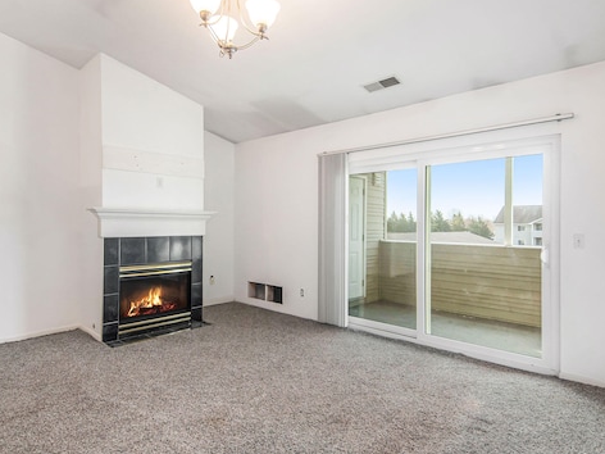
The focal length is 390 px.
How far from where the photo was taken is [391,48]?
323 centimetres

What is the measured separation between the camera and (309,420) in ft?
8.40

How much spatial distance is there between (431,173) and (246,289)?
3.19 metres

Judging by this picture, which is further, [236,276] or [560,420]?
[236,276]

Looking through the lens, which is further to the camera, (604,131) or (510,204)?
(510,204)

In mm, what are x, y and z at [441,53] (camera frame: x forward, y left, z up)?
(3199, -1120, 1411)

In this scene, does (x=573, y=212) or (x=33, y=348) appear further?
(x=33, y=348)

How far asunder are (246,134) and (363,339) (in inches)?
127

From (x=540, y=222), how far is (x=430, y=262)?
1.07 meters

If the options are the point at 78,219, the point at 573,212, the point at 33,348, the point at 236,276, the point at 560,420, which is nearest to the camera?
the point at 560,420

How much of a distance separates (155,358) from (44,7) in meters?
3.34

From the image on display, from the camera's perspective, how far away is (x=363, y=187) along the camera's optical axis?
15.6 feet

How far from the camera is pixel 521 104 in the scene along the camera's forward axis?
3419 millimetres

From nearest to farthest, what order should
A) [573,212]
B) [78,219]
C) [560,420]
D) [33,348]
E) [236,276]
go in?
[560,420], [573,212], [33,348], [78,219], [236,276]

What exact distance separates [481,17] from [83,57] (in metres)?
3.93

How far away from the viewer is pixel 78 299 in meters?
4.54

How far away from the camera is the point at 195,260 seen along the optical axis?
4882 mm

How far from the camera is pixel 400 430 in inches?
97.0

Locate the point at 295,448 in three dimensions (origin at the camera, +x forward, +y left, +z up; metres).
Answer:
(2.24, 0.05, -1.26)

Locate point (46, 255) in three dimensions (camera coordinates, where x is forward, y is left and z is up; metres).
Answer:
(4.28, 2.91, -0.33)

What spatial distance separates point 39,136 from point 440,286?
184 inches

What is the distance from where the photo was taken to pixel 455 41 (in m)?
3.05

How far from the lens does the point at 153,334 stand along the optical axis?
171 inches
